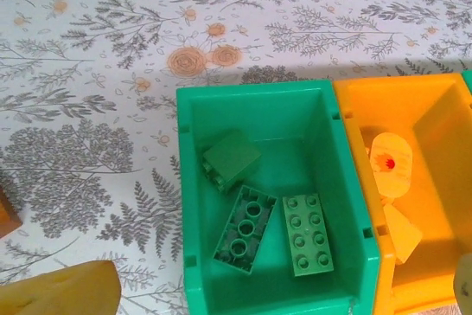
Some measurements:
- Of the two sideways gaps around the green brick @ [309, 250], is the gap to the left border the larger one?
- yes
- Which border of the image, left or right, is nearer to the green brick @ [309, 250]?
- right
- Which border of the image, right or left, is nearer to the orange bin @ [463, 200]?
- right
